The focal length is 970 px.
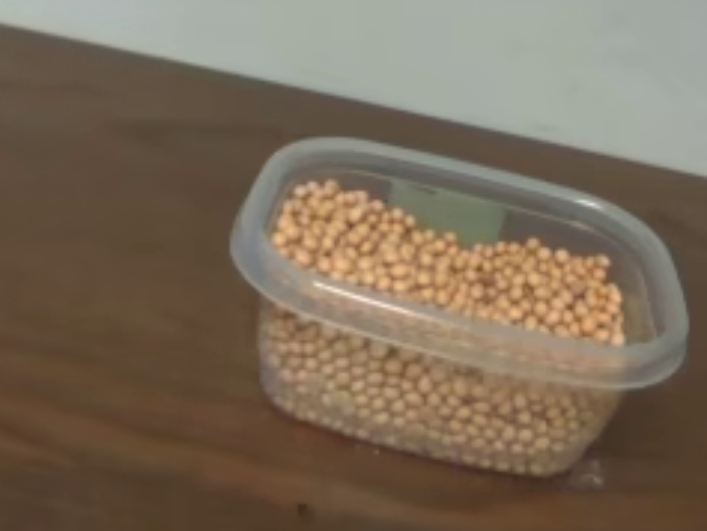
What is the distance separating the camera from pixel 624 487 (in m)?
0.365

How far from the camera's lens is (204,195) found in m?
0.483

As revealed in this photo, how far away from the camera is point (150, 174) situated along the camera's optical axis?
1.607 ft

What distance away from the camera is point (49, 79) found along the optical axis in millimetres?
560

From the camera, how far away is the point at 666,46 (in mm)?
582

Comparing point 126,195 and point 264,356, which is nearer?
point 264,356

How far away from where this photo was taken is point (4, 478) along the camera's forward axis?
311 millimetres

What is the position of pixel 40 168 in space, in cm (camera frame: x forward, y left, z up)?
(47.5, 15.4, 4.8)

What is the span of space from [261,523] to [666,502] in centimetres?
15.4

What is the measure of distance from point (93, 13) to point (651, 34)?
343 millimetres

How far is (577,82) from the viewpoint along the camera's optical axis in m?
0.600

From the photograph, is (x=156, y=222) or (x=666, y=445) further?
(x=156, y=222)

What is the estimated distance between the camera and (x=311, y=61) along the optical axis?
60.8 cm

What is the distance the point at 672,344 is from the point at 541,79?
0.317 meters

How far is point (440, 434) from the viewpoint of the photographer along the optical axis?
1.131 feet

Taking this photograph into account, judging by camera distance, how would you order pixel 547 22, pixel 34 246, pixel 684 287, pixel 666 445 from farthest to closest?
pixel 547 22
pixel 684 287
pixel 34 246
pixel 666 445

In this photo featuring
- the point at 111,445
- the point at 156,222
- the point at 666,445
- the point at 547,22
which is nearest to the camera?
the point at 111,445

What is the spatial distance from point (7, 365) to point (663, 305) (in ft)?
0.779

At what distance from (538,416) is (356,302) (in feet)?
0.252

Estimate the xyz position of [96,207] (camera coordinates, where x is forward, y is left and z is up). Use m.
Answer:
(0.456, 0.121, 0.028)

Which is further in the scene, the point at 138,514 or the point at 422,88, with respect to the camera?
the point at 422,88

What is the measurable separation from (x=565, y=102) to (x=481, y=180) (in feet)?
0.768

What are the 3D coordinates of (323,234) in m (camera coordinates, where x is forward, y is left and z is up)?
(0.361, 0.011, 0.012)
